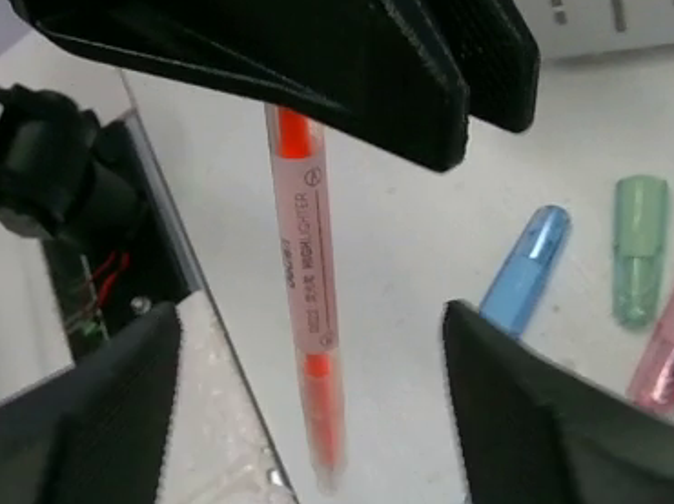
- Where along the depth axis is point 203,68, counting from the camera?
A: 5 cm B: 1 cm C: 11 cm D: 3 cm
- C
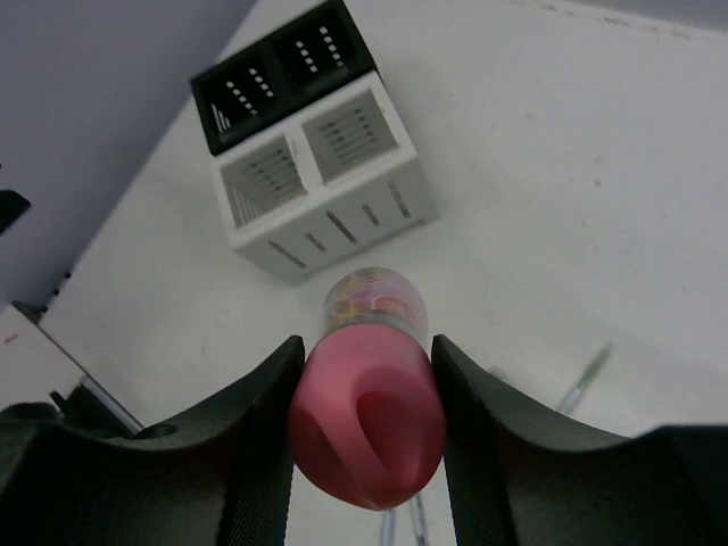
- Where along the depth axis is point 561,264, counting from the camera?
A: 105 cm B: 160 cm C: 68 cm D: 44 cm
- D
